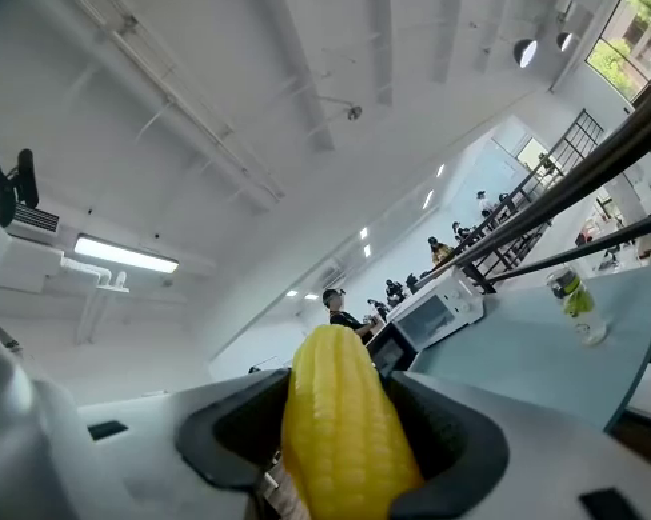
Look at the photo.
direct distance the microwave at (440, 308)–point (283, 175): 2.91 m
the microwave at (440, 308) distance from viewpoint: 0.85 m
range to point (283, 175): 3.00 m
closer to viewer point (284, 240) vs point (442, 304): point (442, 304)
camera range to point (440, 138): 2.86 m
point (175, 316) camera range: 3.23 m
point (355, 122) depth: 2.92 m
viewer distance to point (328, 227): 3.01 m
